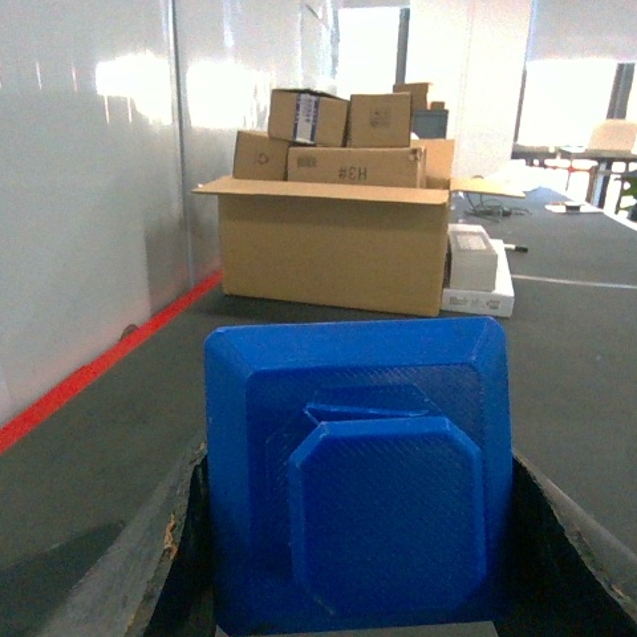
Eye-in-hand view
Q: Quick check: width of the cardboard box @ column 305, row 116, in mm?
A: Approximately 99 mm.
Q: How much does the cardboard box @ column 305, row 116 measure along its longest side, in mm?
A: Approximately 156 mm.
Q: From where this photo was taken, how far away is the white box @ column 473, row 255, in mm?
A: Approximately 1085 mm.
